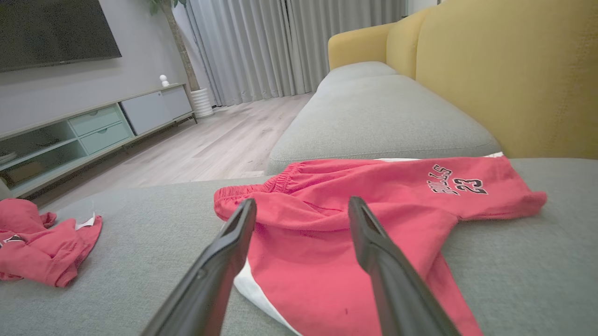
Looking at this photo, what's the depth of the surface at (170, 19) in meters? Tell me briefly. -> The range from the camera to the surface at (170, 19) is 2.70 m.
Looking at this photo, what's the depth of the surface at (345, 64) in meters? Tell me briefly. -> The range from the camera to the surface at (345, 64) is 2.46 m.
Looking at this photo, what's the depth of the surface at (217, 110) in meters? Tell me briefly. -> The range from the camera to the surface at (217, 110) is 3.59 m.
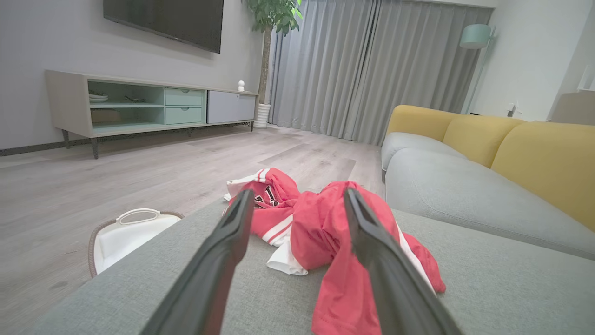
Looking at this photo, what's the depth of the surface at (370, 82) in meters? Tell me briefly. -> The range from the camera to the surface at (370, 82) is 3.43 m.
Looking at this photo, what's the depth of the surface at (540, 153) in meters? Tell me briefly. -> The range from the camera to the surface at (540, 153) is 1.03 m.
Looking at this photo, what's the depth of the surface at (115, 304) in meters? Tell me briefly. -> The range from the camera to the surface at (115, 304) is 0.21 m.
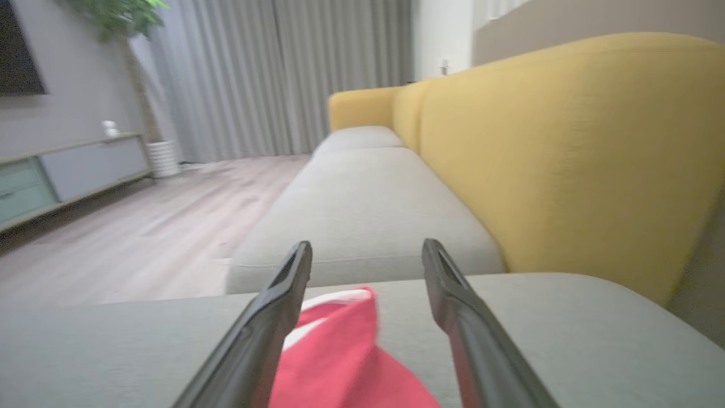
Looking at this photo, what's the depth of the surface at (509, 143) in meters? Tell me briefly. -> The range from the camera to the surface at (509, 143) is 0.54 m.
Looking at this photo, what's the depth of the surface at (228, 45) in meters? Tell me briefly. -> The range from the camera to the surface at (228, 45) is 3.08 m.
Looking at this photo, what's the depth of the surface at (160, 284) in meters? Tell me briefly. -> The range from the camera to the surface at (160, 284) is 1.10 m.
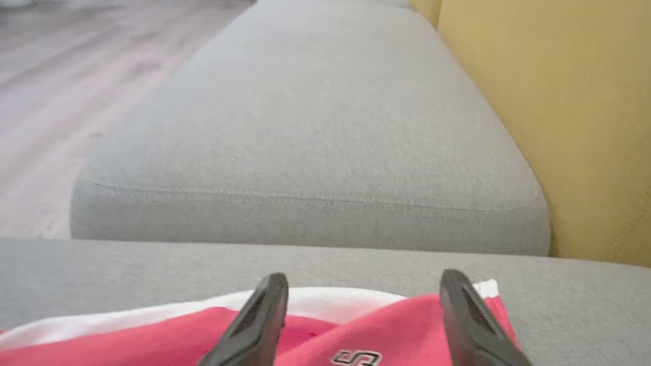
Looking at this photo, what's the depth of the surface at (628, 355) in meters? Tell me briefly. -> The range from the camera to the surface at (628, 355) is 0.21 m.
Looking at this photo, what's the depth of the surface at (66, 40) in meters? Tell me briefly. -> The range from the camera to the surface at (66, 40) is 2.13 m.
Looking at this photo, what's the depth of the surface at (257, 230) in meters? Tell me briefly. -> The range from the camera to the surface at (257, 230) is 0.41 m.
